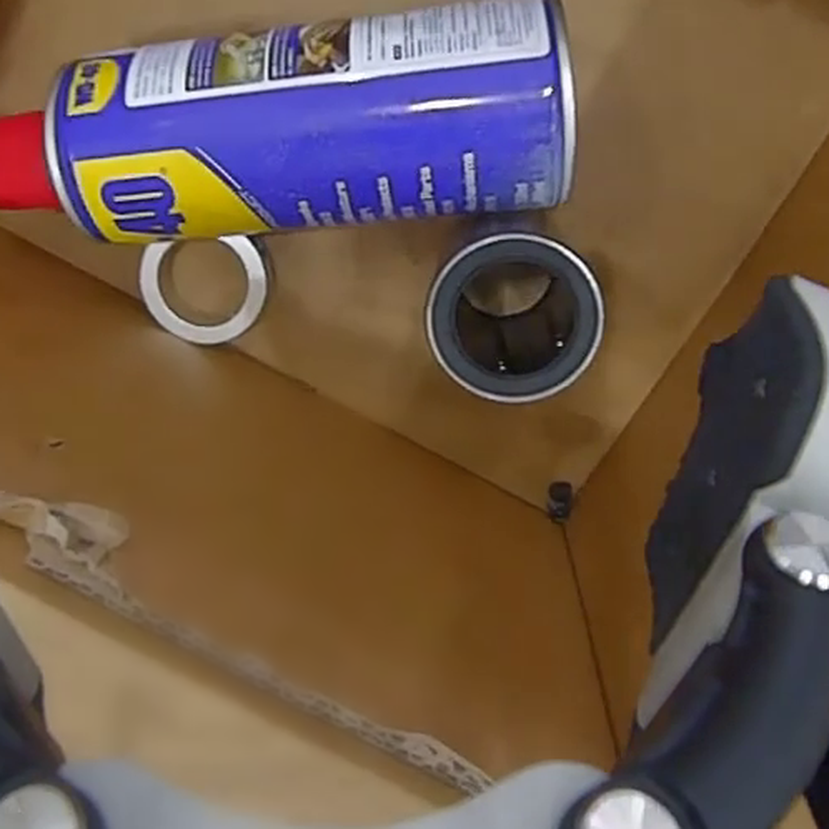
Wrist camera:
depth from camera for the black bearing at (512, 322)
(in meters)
0.260
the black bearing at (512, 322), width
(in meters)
0.051
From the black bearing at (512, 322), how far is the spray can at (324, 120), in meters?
0.090
